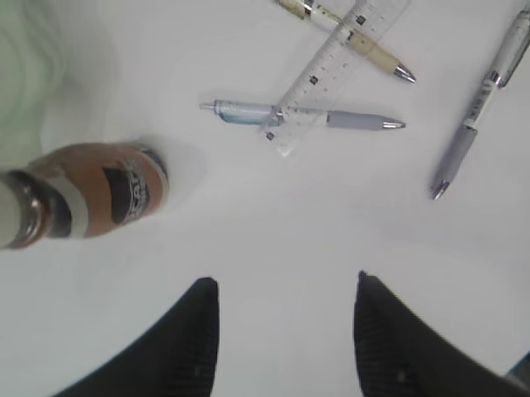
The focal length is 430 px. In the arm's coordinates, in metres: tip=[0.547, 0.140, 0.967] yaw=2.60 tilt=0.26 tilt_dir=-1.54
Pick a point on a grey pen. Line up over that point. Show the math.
Grey pen: pixel (521, 30)
Spot straight below the gripper: (323, 196)
Error right in the picture ~ 0.130 m
Error up in the picture ~ 0.116 m
Picture right, in the arm's axes = (cos(yaw), sin(yaw)) = (cos(2.60), sin(2.60)) = (-0.857, 0.516)
Picture up, in the arm's axes = (-sin(yaw), cos(yaw)) = (-0.516, -0.857)
Move = error right * picture right + error up * picture up = 0.130 * (-0.857, 0.516) + 0.116 * (-0.516, -0.857) = (-0.171, -0.032) m
Goal = tip + move = (0.547, 0.140) + (-0.171, -0.032) = (0.376, 0.108) m
Length of the move = sqrt((-0.171)**2 + (-0.032)**2) = 0.174 m
Lined up to begin with (within 0.02 m)? 0.174 >= 0.02, so no
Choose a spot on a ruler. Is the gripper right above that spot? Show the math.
Ruler: pixel (316, 89)
Spot straight below the gripper: (323, 196)
Error right in the picture ~ -0.006 m
Error up in the picture ~ 0.079 m
Picture right, in the arm's axes = (cos(yaw), sin(yaw)) = (cos(2.60), sin(2.60)) = (-0.857, 0.516)
Picture up, in the arm's axes = (-sin(yaw), cos(yaw)) = (-0.516, -0.857)
Move = error right * picture right + error up * picture up = -0.006 * (-0.857, 0.516) + 0.079 * (-0.516, -0.857) = (-0.036, -0.071) m
Goal = tip + move = (0.547, 0.140) + (-0.036, -0.071) = (0.511, 0.069) m
Length of the move = sqrt((-0.036)**2 + (-0.071)**2) = 0.080 m
Lined up (within 0.02 m)? 0.080 >= 0.02, so no
